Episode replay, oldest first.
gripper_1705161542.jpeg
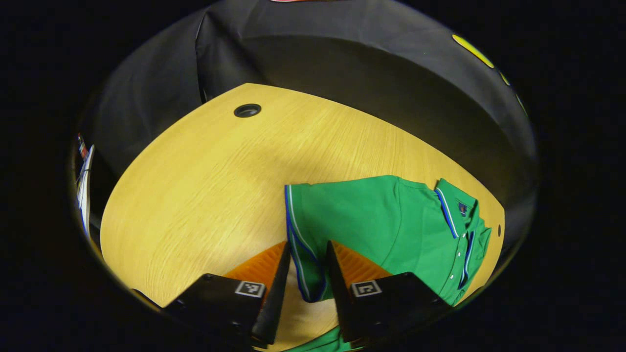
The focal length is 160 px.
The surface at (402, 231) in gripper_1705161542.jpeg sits 14.5 cm from the camera.
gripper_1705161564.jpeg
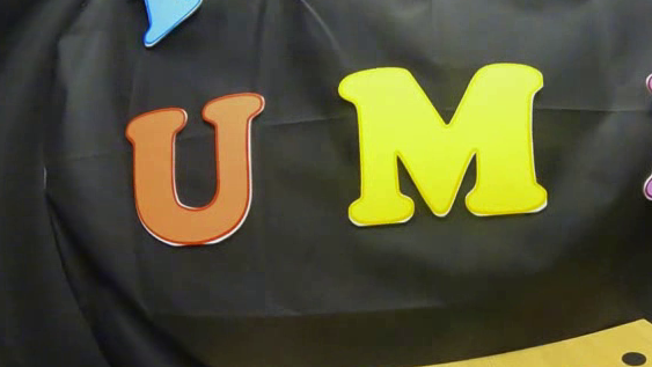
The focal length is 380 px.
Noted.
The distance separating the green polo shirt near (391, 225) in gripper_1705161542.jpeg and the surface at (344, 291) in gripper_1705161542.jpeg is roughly 10.8 cm.
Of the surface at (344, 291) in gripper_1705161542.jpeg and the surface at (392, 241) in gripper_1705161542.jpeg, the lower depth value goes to the surface at (344, 291) in gripper_1705161542.jpeg.
